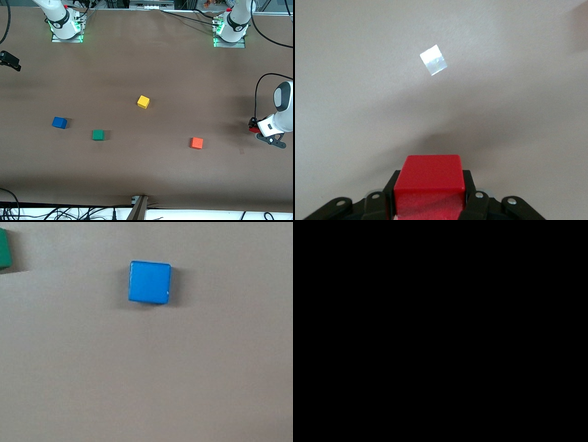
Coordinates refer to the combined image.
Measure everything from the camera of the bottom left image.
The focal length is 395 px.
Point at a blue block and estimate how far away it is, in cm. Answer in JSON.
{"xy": [151, 282], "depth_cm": 48.7}
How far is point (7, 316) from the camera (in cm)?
55.3
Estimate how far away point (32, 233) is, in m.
0.529
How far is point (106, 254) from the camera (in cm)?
53.3
